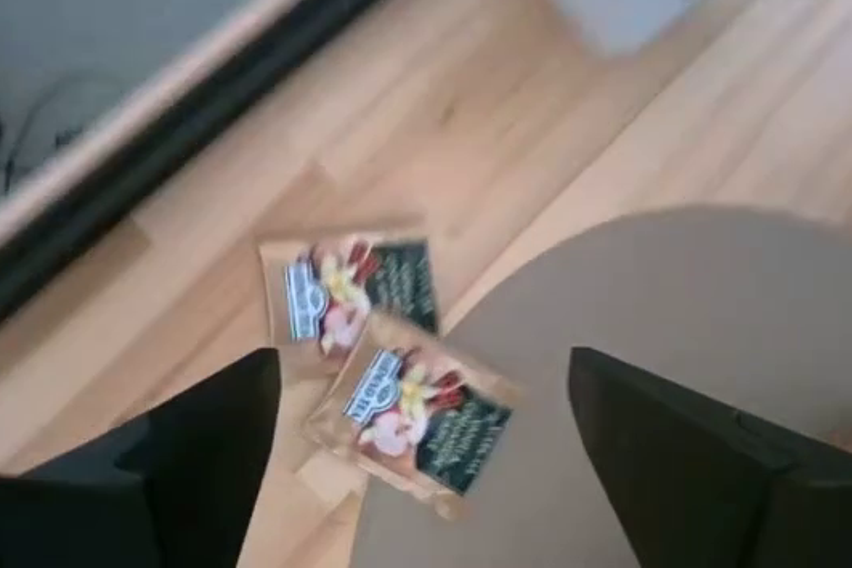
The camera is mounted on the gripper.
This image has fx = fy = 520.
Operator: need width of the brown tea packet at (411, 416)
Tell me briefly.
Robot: About 2.9 inches, judging by the image.
